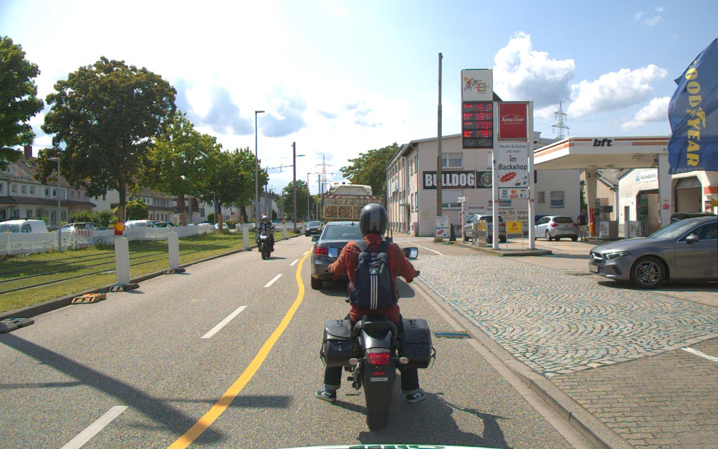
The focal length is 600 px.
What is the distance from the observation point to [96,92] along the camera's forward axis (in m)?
38.0

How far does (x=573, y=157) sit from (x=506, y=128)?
6.90m

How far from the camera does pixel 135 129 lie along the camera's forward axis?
39.5 metres

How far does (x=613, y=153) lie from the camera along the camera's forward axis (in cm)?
2869

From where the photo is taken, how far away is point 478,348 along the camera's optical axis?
7330mm

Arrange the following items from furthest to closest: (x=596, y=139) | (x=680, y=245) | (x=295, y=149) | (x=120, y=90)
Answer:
(x=295, y=149)
(x=120, y=90)
(x=596, y=139)
(x=680, y=245)

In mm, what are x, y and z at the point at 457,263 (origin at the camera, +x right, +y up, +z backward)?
(3034, -1356, -19893)

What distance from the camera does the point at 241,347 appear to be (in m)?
7.37

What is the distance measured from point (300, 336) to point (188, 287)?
6.99 metres

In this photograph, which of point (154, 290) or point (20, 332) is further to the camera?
point (154, 290)

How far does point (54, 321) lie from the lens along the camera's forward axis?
9.99 m

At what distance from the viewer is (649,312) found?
30.3 ft

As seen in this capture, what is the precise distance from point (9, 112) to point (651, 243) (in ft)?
79.5

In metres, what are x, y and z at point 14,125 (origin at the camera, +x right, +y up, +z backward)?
(-15.14, 3.95, -26.09)

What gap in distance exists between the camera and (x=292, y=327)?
8.71 m

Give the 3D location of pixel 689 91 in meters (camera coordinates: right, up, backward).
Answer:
(9.03, 3.42, -16.82)

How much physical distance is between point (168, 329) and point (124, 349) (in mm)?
1397

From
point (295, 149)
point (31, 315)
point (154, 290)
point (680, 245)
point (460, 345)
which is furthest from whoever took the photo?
point (295, 149)

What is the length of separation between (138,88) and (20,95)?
15.2m

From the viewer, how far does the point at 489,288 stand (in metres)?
13.2

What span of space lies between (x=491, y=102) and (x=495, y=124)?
0.92 m

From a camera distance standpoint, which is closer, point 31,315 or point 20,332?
point 20,332

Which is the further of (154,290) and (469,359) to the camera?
(154,290)
